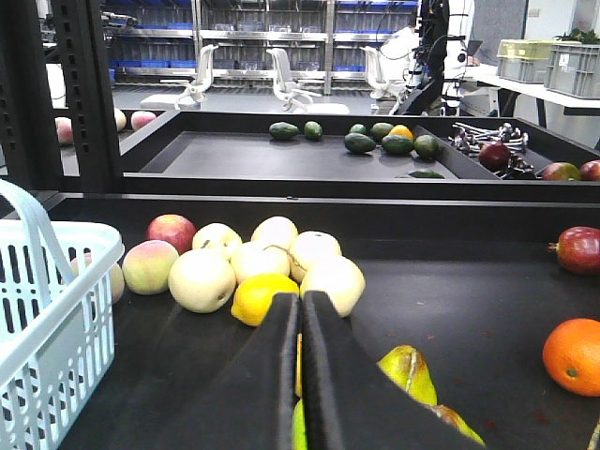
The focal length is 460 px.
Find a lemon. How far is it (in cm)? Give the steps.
Position in the image: (253, 297)
Opposite edges: (234, 316), (285, 275)
Apparent span = sqrt((285 - 234)**2 + (316 - 275)**2) = 65 px
True span ~ 8.0 cm
Depth = focal length * true span / apparent span = 460 * 8.0 / 65 = 56.6 cm
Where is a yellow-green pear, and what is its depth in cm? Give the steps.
Position in the image: (403, 365)
Opposite edges: (390, 351), (436, 396)
Apparent span = sqrt((436 - 390)**2 + (396 - 351)**2) = 64 px
True span ~ 5.9 cm
Depth = focal length * true span / apparent span = 460 * 5.9 / 64 = 42.4 cm
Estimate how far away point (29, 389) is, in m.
0.347
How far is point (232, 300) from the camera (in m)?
0.642
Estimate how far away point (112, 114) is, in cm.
86.1
